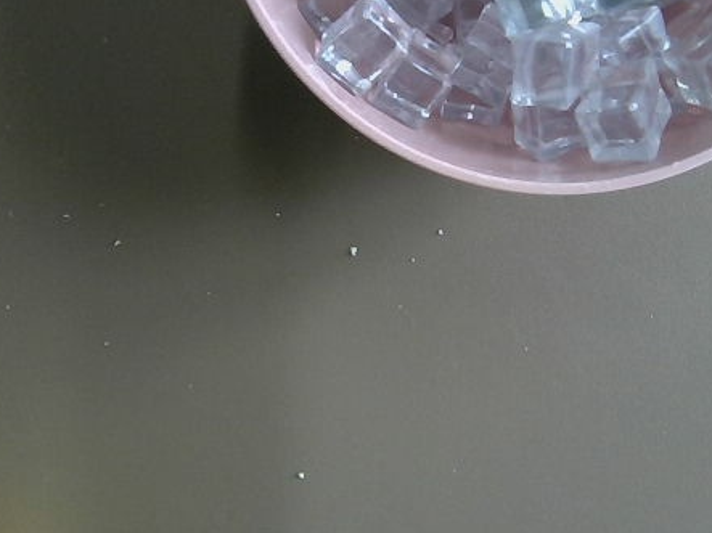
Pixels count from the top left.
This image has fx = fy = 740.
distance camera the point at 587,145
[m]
Close to 0.231 meters.
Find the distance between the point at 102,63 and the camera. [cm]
I'd estimate 31.1 centimeters.
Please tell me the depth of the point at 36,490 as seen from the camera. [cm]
Roughly 33.6 centimeters.
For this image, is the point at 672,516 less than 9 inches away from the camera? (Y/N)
N.
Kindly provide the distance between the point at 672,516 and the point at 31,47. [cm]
Looks like 34.2 centimeters.
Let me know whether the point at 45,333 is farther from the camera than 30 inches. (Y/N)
N.
